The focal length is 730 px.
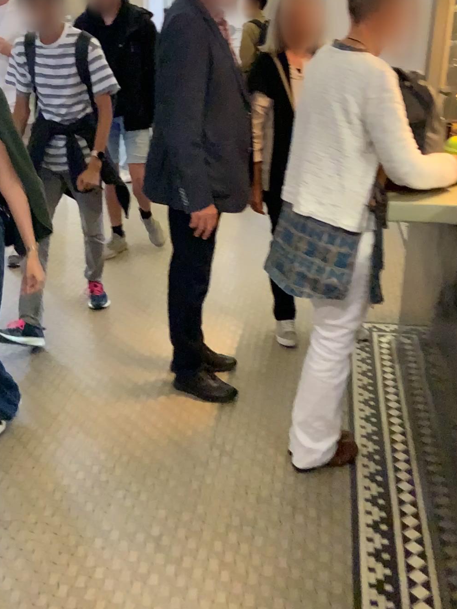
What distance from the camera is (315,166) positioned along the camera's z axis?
2.14 metres

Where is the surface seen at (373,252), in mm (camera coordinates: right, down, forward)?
(440, -156, 2205)

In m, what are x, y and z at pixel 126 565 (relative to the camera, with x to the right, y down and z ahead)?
(-0.29, 0.75, 2.14)

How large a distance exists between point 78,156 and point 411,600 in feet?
7.66

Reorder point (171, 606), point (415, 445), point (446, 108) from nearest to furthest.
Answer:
point (171, 606), point (446, 108), point (415, 445)

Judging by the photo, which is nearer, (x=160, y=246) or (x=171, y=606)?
(x=171, y=606)

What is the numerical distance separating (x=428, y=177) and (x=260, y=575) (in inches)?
48.7

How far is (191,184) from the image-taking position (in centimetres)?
254

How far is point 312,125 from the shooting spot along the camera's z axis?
2.12 metres

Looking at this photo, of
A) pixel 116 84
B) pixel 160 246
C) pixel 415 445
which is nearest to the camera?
pixel 415 445

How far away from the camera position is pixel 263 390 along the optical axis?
3112 mm

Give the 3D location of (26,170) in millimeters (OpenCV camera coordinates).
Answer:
(-613, -408, 2220)

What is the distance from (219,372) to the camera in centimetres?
319

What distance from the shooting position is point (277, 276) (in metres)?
2.33

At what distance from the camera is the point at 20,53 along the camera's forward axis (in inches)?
131

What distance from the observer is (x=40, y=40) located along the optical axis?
3204mm

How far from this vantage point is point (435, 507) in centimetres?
229

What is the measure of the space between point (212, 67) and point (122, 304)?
5.54 ft

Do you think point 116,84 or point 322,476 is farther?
point 116,84

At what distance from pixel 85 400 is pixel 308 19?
6.06 feet

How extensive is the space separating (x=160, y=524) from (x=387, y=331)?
5.56 ft

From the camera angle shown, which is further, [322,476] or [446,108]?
[322,476]

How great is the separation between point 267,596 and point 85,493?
728 mm
